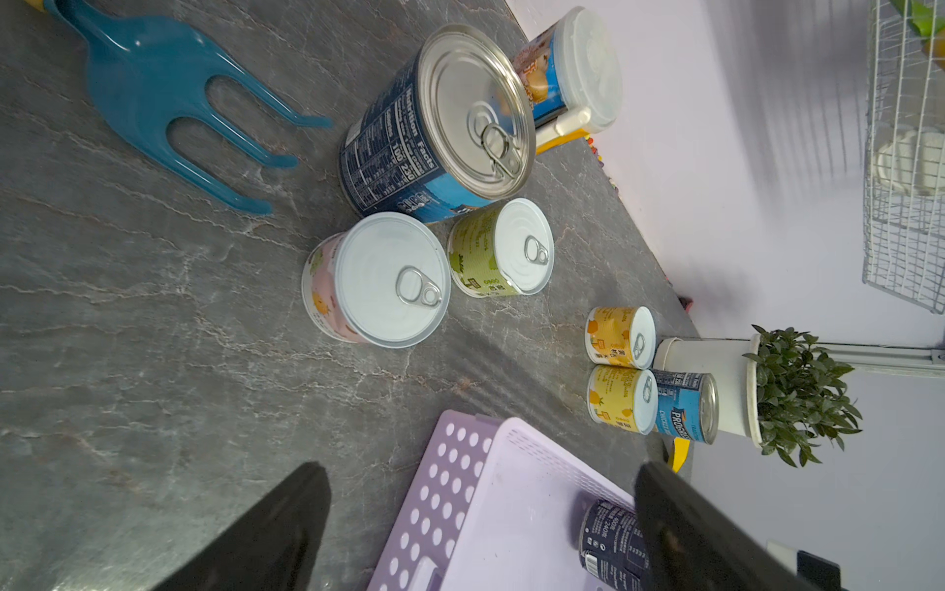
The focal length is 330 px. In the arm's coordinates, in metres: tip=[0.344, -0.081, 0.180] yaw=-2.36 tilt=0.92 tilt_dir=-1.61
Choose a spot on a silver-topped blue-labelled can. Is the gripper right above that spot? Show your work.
Silver-topped blue-labelled can: pixel (438, 150)
Spot straight below the gripper: (299, 394)
Gap right in the image ≈ 0.024 m
Gap up in the image ≈ 0.120 m
Image right, in the arm's axes = (cos(yaw), sin(yaw)) = (cos(-2.36), sin(-2.36)) = (-0.710, -0.704)
Image up, in the arm's axes = (-sin(yaw), cos(yaw)) = (0.704, -0.710)
Move = gap right · image right + gap up · image up = 0.024 · (-0.710, -0.704) + 0.120 · (0.704, -0.710) = (0.067, -0.102) m
New position = tip + move = (0.344, -0.081) + (0.067, -0.102) = (0.411, -0.183) m
Length of the move = √(0.067² + (-0.102)²) = 0.122 m
Lined up (within 0.02 m)? 0.122 ≥ 0.02, so no
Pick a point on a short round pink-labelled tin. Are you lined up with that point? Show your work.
Short round pink-labelled tin: pixel (375, 276)
Spot straight below the gripper: (299, 394)
Gap right in the image ≈ 0.018 m
Gap up in the image ≈ 0.068 m
Image right, in the arm's axes = (cos(yaw), sin(yaw)) = (cos(-2.36), sin(-2.36)) = (-0.710, -0.704)
Image up, in the arm's axes = (-sin(yaw), cos(yaw)) = (0.704, -0.710)
Move = gap right · image right + gap up · image up = 0.018 · (-0.710, -0.704) + 0.068 · (0.704, -0.710) = (0.035, -0.061) m
New position = tip + move = (0.344, -0.081) + (0.035, -0.061) = (0.379, -0.142) m
Length of the move = √(0.035² + (-0.061)²) = 0.070 m
Lined up (within 0.02 m)? 0.070 ≥ 0.02, so no
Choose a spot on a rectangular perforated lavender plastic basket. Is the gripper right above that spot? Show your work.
Rectangular perforated lavender plastic basket: pixel (500, 495)
Spot straight below the gripper: (299, 394)
Gap right in the image ≈ 0.184 m
Gap up in the image ≈ -0.114 m
Image right, in the arm's axes = (cos(yaw), sin(yaw)) = (cos(-2.36), sin(-2.36)) = (-0.710, -0.704)
Image up, in the arm's axes = (-sin(yaw), cos(yaw)) = (0.704, -0.710)
Move = gap right · image right + gap up · image up = 0.184 · (-0.710, -0.704) + (-0.114) · (0.704, -0.710) = (-0.211, -0.049) m
New position = tip + move = (0.344, -0.081) + (-0.211, -0.049) = (0.133, -0.130) m
Length of the move = √((-0.211)² + (-0.049)²) = 0.217 m
Lined up (within 0.02 m)? 0.217 ≥ 0.02, so no
